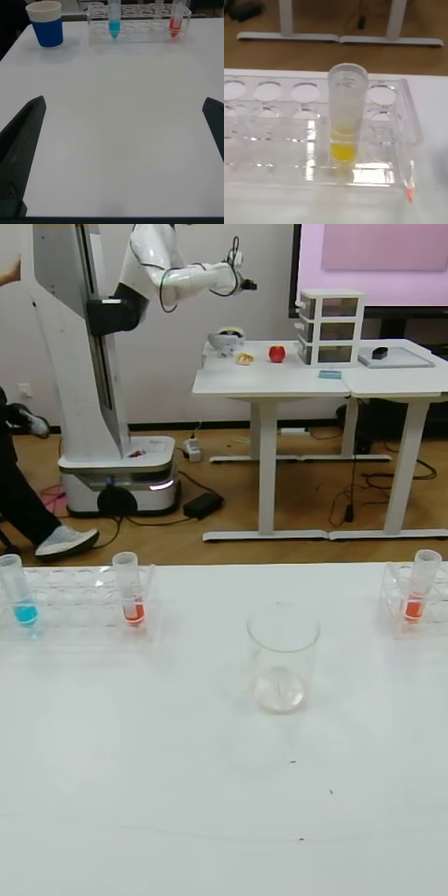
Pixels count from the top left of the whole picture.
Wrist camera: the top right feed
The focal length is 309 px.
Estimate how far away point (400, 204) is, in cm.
28.5
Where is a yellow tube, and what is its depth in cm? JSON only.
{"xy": [335, 74], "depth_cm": 23.4}
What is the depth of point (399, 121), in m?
0.27
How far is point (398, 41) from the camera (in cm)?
173.7
